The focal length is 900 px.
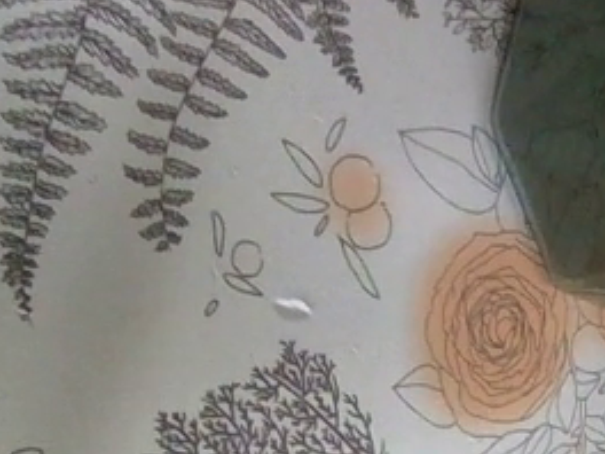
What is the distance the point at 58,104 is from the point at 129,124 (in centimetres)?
1.1

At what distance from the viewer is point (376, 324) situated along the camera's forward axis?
0.159m

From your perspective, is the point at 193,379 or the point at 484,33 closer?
the point at 193,379

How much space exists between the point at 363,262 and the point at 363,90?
1.21 inches

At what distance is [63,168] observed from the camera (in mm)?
134

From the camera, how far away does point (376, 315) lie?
0.160 metres

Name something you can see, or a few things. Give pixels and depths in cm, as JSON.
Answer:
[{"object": "table", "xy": [104, 253], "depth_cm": 13.6}]

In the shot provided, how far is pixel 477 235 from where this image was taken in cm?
17.2

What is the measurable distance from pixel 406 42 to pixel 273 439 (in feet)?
0.246

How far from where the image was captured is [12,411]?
129 mm

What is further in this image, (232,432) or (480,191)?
(480,191)

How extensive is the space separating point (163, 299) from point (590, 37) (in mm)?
87

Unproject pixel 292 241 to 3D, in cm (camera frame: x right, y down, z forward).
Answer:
(-0.1, 0.3, 15.2)

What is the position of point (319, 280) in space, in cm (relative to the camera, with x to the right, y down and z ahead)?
(0.3, 0.9, 15.4)

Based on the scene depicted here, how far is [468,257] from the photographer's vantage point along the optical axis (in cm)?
17.0

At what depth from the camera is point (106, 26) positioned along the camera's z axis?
0.451ft

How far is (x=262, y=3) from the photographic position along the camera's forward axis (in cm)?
15.0
